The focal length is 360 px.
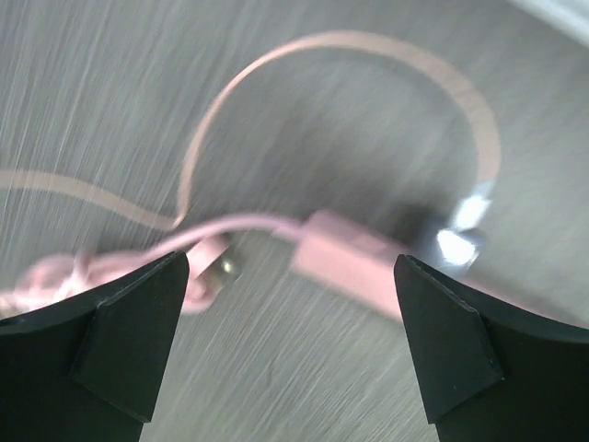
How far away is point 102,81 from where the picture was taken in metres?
0.251

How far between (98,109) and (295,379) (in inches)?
9.78

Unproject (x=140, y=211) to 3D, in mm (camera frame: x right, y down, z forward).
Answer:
(-117, -7, 270)

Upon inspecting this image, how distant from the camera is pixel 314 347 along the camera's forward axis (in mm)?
268

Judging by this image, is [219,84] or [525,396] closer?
[525,396]

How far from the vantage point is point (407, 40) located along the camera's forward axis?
207mm

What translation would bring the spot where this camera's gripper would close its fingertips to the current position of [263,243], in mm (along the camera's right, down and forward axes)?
(-20, -2, 107)

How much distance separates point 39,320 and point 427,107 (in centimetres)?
21.1

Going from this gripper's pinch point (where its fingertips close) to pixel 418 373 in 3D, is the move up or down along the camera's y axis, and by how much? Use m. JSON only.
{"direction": "down", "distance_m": 0.034}

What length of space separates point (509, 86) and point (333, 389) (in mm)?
236

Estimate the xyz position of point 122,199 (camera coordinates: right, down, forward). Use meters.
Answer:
(-0.131, -0.016, 0.271)

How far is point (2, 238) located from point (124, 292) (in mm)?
291

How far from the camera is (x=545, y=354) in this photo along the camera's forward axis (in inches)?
2.38

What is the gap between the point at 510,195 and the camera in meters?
0.215

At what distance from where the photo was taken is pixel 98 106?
256mm

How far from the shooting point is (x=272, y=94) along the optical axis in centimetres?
23.0

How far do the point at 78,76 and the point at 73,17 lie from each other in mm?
38

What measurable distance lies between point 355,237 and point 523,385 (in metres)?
0.148

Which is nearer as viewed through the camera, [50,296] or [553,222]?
[553,222]

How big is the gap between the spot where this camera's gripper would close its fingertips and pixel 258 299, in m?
0.128

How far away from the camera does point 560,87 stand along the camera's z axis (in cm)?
19.7

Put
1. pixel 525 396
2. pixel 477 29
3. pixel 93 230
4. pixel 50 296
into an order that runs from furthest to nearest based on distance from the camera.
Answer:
pixel 93 230 → pixel 50 296 → pixel 477 29 → pixel 525 396

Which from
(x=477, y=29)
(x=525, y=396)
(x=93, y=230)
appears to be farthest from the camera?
(x=93, y=230)

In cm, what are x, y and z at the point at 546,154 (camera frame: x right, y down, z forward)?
(14.5, -3.8, 20.6)

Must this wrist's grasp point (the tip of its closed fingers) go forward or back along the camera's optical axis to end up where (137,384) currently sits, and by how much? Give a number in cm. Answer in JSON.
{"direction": "back", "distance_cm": 4.5}

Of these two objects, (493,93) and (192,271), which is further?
(192,271)

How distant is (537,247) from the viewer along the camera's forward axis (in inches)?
8.62
